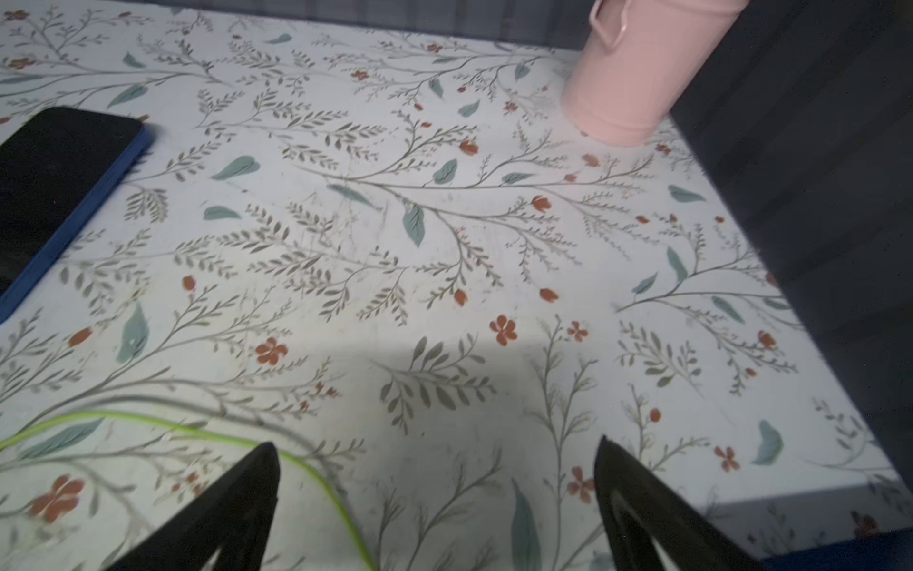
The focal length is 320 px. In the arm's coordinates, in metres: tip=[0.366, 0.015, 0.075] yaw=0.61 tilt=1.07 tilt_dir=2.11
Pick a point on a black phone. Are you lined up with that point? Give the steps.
Black phone: at (68, 157)
Going straight down, the gripper lands at: (427, 480)
Gap right in the picture ~ -0.226 m
Gap up in the picture ~ 0.152 m
Picture right, in the arm's axes = (cos(yaw), sin(yaw)) = (cos(0.61), sin(0.61)) = (0.820, 0.573)
Picture up, in the arm's axes = (-sin(yaw), cos(yaw)) = (-0.573, 0.820)
Move = gap right * picture right + gap up * picture up = -0.226 * (0.820, 0.573) + 0.152 * (-0.573, 0.820) = (-0.272, -0.005) m
New position = tip + move = (0.366, 0.015) + (-0.272, -0.005) = (0.094, 0.010) m
Distance to move = sqrt((-0.272)**2 + (-0.005)**2) = 0.272 m
Lined up (within 0.02 m)? 0.272 >= 0.02, so no
